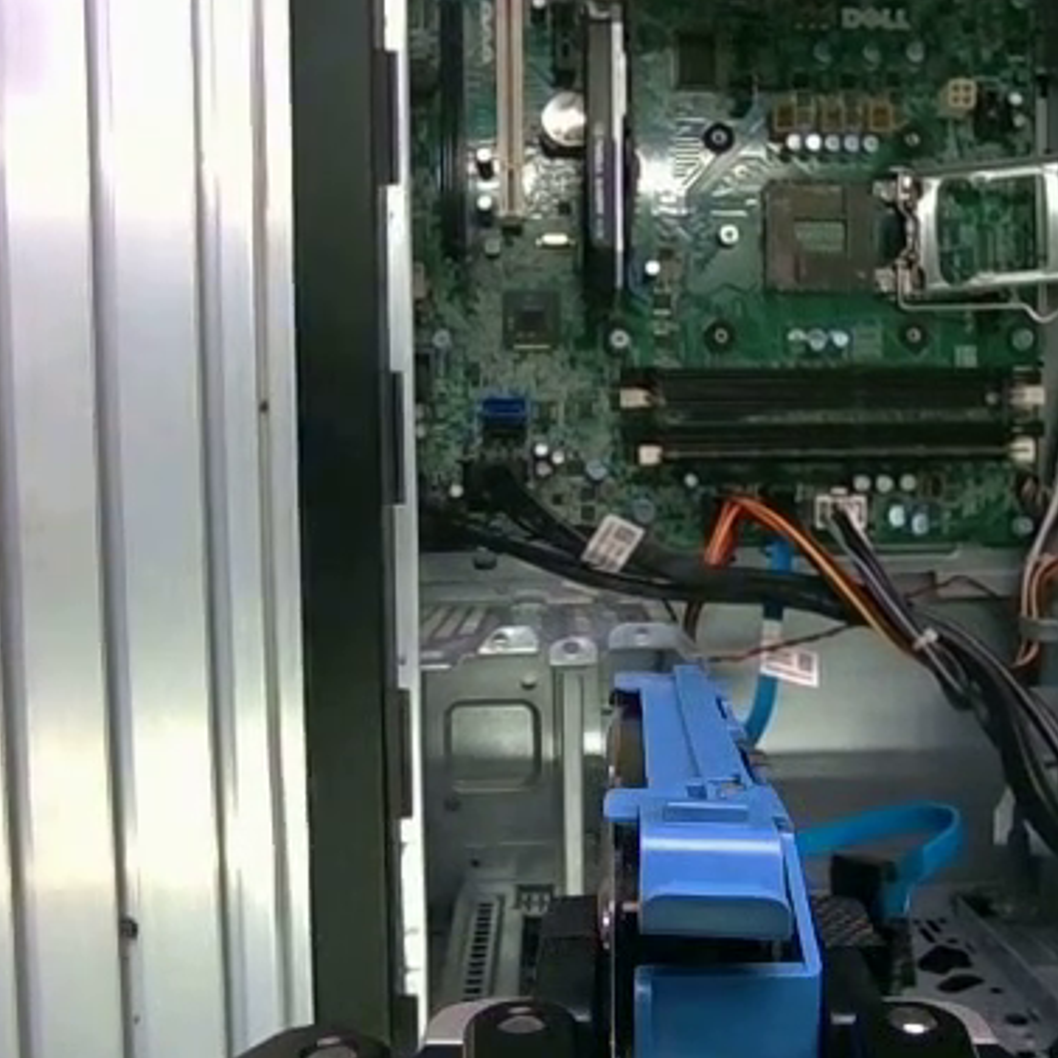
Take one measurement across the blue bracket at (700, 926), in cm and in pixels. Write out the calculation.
Real size ~ 2.0 cm
Endpoints: (640, 932), (810, 917)
Size in the image = sqrt((810 - 640)**2 + (932 - 917)**2) = 171 px
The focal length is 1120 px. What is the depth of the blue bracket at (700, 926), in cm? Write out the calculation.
Distance from the camera = focal length * real size / size in the image = 1120 * 2.0 / 171 = 13.1 cm
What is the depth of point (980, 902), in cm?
45.0
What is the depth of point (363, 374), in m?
0.262
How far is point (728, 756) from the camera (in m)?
0.169
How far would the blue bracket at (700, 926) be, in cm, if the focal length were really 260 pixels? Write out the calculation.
Distance from the camera = focal length * real size / size in the image = 260 * 2.0 / 171 = 3.0 cm
